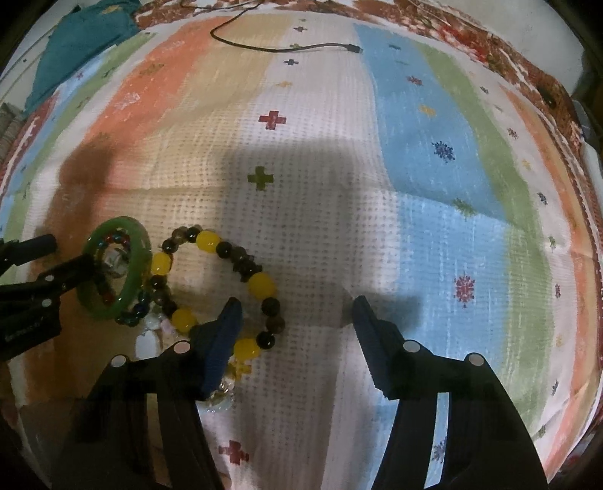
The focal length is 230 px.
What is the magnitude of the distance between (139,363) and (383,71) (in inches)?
12.49

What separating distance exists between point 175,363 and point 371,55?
0.343 metres

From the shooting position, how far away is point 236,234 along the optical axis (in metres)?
0.129

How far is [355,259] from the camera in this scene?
124 mm

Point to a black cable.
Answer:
(277, 50)

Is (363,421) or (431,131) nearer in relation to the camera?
(363,421)

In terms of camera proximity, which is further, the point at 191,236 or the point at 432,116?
the point at 432,116

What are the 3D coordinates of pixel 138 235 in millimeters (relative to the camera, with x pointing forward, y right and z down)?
(123, -105, -7)

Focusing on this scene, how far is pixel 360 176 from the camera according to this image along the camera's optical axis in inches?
5.46

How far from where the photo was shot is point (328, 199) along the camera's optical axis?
133mm

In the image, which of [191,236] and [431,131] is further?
[431,131]

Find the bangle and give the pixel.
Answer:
(132,290)

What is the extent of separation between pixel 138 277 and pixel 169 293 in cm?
2.2

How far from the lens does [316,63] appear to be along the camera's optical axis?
0.190 metres

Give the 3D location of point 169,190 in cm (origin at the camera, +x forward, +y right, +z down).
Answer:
(13.6, -9.0, -3.8)

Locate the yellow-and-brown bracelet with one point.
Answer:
(260, 285)

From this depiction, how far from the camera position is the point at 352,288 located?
0.120 meters

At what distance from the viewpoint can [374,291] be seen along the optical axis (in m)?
0.120

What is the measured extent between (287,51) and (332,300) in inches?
10.57

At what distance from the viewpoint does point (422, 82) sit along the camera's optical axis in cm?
19.7
